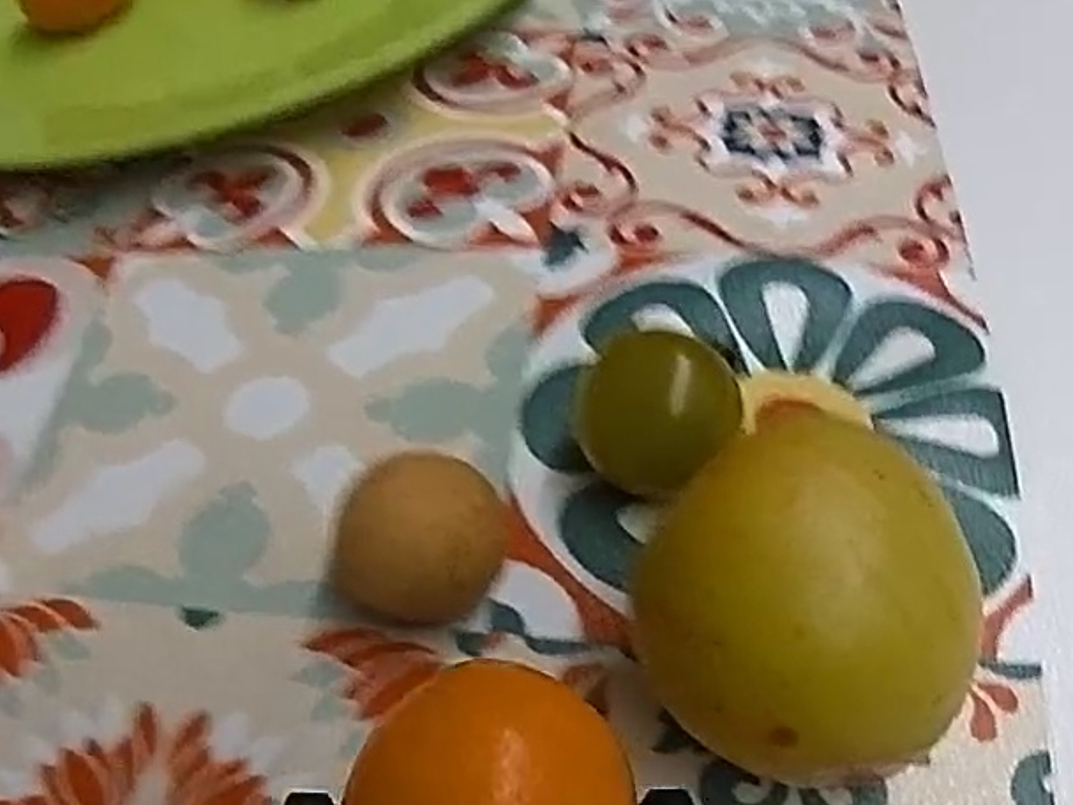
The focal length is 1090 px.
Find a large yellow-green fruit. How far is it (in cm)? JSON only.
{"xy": [807, 585], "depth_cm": 12.6}
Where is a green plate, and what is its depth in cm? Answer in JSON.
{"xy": [209, 52], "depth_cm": 28.3}
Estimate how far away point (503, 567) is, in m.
0.17
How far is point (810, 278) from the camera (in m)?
0.21
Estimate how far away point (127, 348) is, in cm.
22.3
